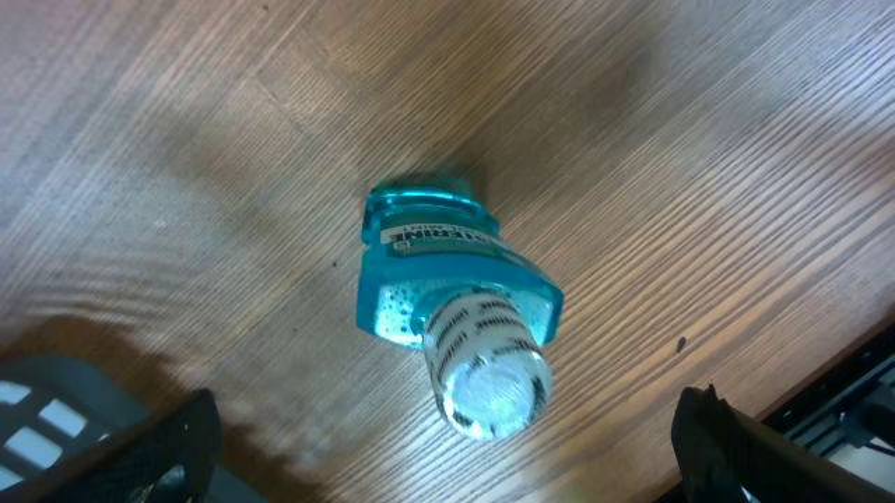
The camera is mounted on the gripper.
[INFO] the mouthwash bottle near (457, 299) along-axis distance ahead of gripper: 4.4 cm
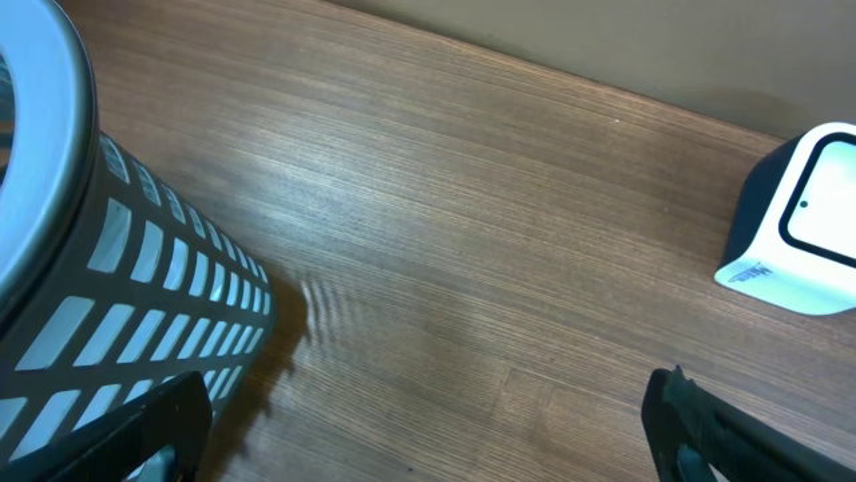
[INFO] the white barcode scanner near (789, 259) along-axis distance ahead of gripper: 20.1 cm
